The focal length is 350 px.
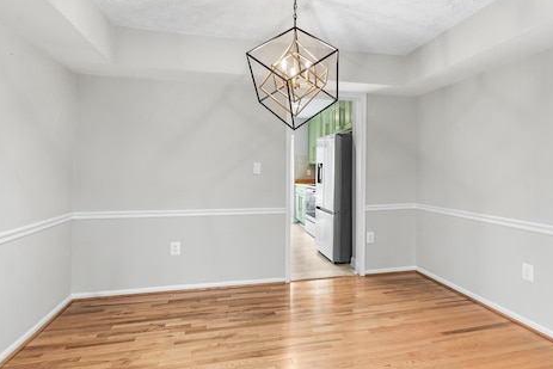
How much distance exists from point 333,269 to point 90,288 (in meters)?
2.58

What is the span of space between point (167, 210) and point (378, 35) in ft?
8.49

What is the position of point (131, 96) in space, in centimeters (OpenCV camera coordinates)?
(-139, -86, 351)

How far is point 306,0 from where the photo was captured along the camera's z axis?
2.39 meters

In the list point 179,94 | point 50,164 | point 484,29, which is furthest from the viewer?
point 179,94

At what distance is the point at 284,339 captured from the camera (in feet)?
8.47

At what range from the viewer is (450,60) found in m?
2.83

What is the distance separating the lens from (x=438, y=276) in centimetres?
375

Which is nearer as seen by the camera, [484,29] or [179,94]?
[484,29]

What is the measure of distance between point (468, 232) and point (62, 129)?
380 centimetres

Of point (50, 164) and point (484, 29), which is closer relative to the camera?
point (484, 29)

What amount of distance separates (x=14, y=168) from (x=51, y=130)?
616mm

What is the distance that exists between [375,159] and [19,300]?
11.1ft

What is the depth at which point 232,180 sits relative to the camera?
3740mm

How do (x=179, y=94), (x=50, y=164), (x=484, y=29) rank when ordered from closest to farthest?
(x=484, y=29) < (x=50, y=164) < (x=179, y=94)

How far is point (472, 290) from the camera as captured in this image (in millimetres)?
3273

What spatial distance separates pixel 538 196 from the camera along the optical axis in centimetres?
257

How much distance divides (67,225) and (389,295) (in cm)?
306

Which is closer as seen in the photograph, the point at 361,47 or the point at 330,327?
the point at 330,327

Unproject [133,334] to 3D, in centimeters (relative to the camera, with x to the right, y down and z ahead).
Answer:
(-104, 109, 274)

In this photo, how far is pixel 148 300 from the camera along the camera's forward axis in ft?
11.3

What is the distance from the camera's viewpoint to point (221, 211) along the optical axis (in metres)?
3.73

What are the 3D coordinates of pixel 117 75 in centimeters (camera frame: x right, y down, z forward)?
(-148, -103, 341)
